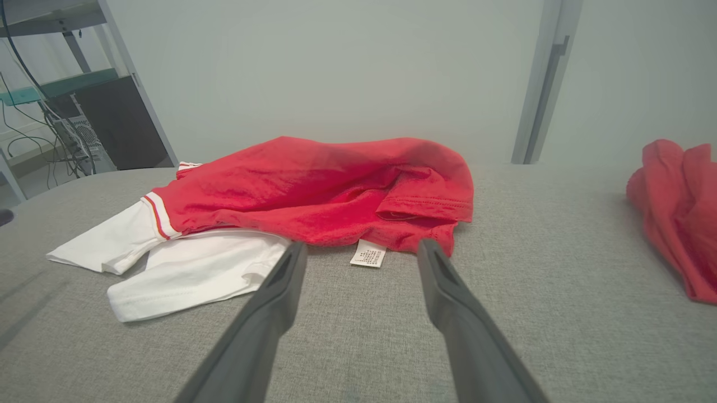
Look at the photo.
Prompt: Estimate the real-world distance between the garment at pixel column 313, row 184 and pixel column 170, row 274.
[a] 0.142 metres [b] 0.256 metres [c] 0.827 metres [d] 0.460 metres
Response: a

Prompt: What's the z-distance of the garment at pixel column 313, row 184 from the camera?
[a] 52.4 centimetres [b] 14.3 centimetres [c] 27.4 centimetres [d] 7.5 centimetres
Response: c

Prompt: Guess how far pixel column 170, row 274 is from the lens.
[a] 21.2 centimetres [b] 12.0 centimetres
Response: a

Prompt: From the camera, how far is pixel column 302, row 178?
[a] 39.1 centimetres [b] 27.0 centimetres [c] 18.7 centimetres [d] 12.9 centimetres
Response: b

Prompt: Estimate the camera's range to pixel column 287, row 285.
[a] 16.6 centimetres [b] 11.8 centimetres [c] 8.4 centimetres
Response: c

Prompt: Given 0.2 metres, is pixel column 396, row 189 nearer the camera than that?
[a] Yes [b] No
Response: b

